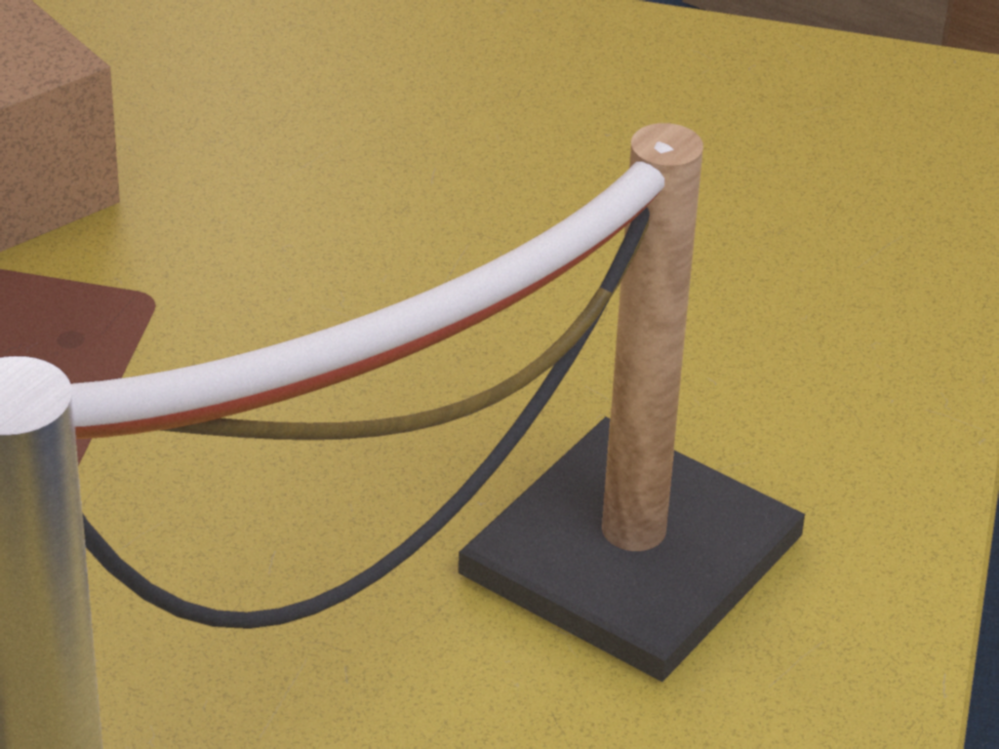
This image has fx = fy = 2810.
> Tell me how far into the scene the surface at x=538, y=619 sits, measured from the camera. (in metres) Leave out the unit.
1.026
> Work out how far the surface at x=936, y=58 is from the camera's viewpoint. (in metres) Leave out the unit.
1.315
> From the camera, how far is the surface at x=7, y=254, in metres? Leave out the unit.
1.181
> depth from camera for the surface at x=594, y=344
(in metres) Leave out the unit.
1.147
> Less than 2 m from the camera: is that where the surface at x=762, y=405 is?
yes
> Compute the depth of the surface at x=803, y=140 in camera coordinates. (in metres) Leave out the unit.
1.261
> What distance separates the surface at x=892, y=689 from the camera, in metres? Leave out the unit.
1.005
